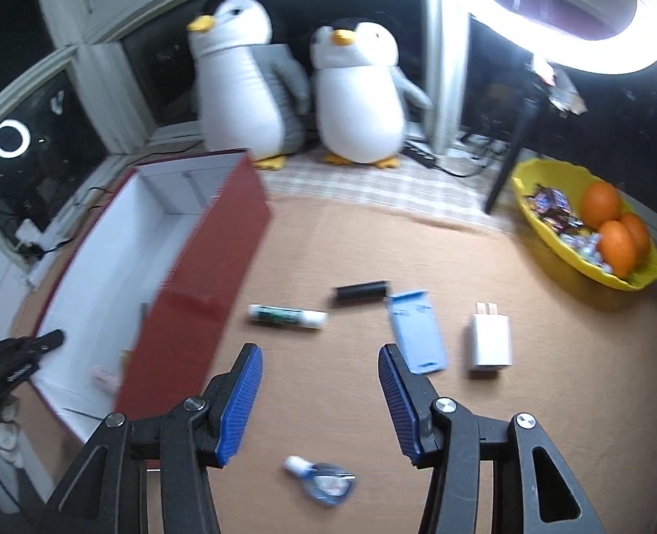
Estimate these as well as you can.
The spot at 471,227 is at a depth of 305 mm.
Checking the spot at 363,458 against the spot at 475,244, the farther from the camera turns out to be the spot at 475,244.
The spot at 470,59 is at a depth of 275 mm.
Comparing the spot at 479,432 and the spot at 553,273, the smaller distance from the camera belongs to the spot at 479,432.
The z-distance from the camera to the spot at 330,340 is 249 mm.
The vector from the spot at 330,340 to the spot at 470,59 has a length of 407 mm.
